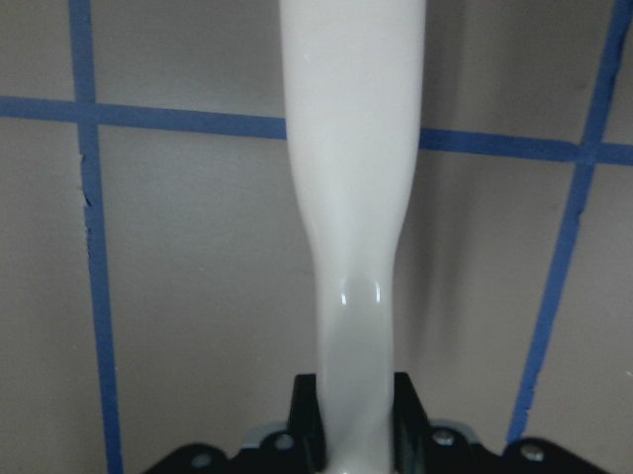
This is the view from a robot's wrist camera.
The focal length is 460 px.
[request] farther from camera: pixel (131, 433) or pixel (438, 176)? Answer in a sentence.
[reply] In this photo, of pixel (131, 433) and pixel (438, 176), the more distant one is pixel (131, 433).
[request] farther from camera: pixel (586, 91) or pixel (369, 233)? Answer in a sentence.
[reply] In this photo, of pixel (586, 91) and pixel (369, 233), the more distant one is pixel (586, 91).
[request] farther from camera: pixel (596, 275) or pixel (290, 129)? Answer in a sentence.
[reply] In this photo, of pixel (596, 275) and pixel (290, 129), the more distant one is pixel (596, 275).
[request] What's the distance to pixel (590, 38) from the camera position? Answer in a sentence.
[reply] The scene depth at pixel (590, 38) is 0.202 m.
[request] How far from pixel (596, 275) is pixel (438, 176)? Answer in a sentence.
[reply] The vector from pixel (438, 176) to pixel (596, 275) has a length of 0.101 m.
